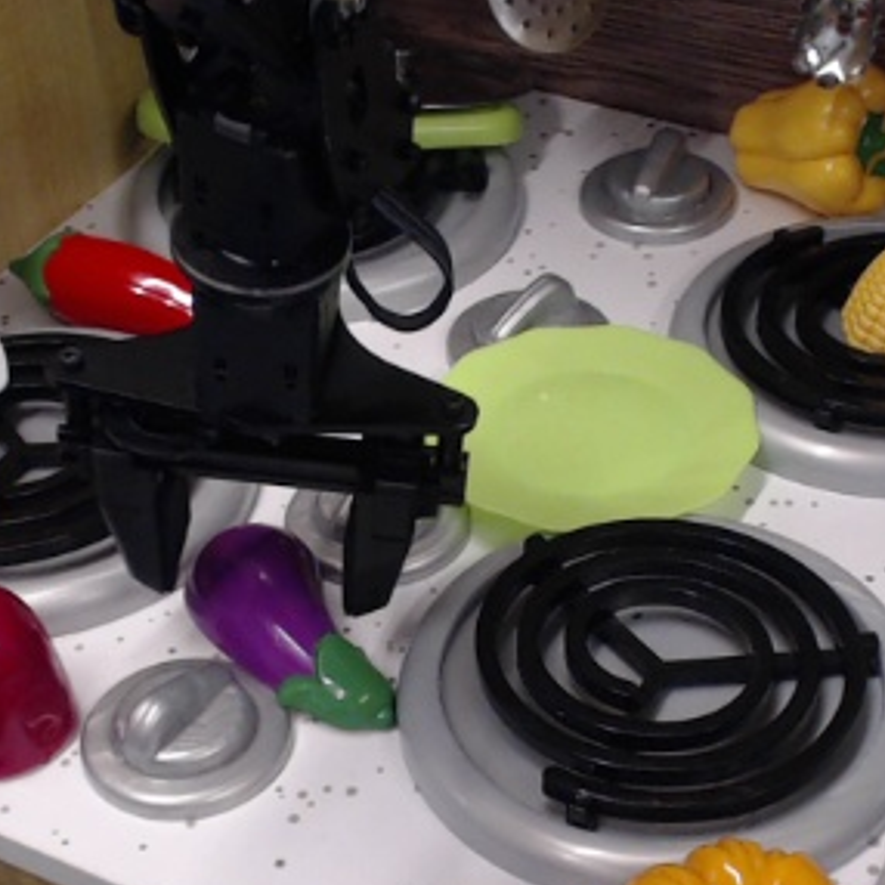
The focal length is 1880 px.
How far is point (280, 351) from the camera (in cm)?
43.1
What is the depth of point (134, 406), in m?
0.462
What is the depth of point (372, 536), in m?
0.470
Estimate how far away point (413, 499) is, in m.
0.463
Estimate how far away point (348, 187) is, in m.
0.398
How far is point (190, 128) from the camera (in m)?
0.392
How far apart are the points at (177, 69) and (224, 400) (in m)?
0.079
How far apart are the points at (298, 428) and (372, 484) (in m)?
0.023
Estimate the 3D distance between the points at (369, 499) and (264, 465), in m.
0.029
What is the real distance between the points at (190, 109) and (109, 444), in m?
0.096
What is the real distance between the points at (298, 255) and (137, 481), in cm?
8.3
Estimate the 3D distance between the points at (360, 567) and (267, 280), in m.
0.092
